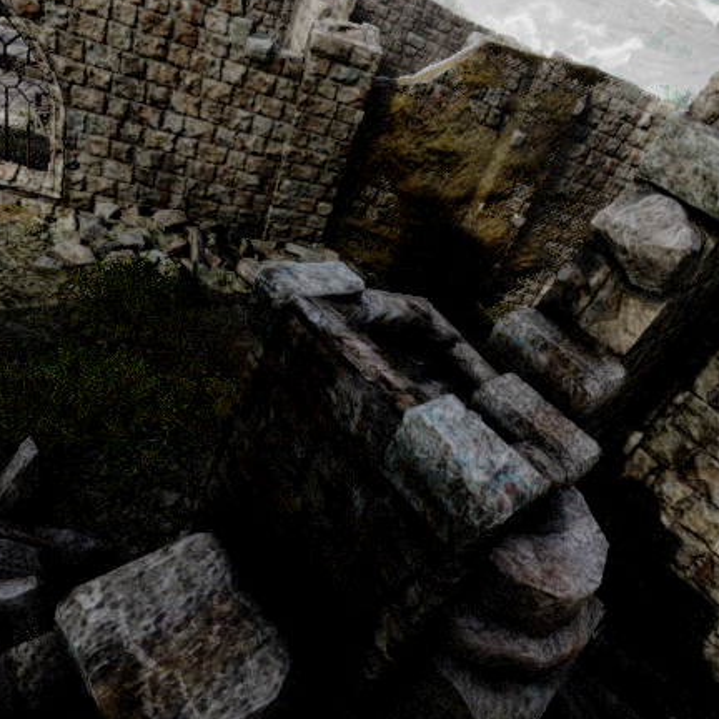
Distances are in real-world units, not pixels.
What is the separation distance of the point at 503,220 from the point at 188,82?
766cm

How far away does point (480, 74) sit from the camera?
10.8 m

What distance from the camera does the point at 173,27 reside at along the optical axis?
9.57m

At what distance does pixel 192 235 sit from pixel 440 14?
45.9 ft

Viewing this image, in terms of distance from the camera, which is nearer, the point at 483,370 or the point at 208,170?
the point at 483,370

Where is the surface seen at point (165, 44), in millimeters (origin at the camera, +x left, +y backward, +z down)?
(3530, -9723, -5839)

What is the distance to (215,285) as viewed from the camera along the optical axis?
11.0 metres

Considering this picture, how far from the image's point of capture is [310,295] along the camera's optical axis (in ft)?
7.26

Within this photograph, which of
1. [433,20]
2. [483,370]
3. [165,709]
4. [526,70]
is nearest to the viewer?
[165,709]

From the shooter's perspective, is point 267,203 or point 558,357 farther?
point 267,203

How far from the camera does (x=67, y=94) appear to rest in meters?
10.1

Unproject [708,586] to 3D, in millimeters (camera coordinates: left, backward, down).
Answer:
(-4121, -6155, 2649)

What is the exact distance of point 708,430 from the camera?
5.81 metres

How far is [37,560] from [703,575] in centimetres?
701

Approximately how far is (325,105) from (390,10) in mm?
10620

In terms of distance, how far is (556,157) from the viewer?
12.3 m

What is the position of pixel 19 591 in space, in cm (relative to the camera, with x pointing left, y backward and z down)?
(252, -434, 171)

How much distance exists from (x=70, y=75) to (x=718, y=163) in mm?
10926

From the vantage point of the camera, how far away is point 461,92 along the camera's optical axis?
10.9 meters

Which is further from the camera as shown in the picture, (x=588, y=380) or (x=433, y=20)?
(x=433, y=20)

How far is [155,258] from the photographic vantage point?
400 inches

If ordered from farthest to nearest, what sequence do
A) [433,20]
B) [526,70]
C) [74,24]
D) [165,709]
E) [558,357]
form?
[433,20] → [526,70] → [74,24] → [558,357] → [165,709]

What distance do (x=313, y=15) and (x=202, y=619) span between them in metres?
14.7
